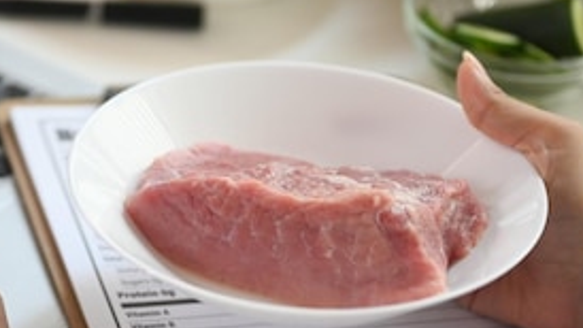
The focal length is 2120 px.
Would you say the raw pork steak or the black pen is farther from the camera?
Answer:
black pen
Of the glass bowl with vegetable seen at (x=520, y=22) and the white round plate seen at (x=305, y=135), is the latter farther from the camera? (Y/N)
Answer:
N
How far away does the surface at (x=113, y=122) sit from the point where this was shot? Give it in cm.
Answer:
92.4
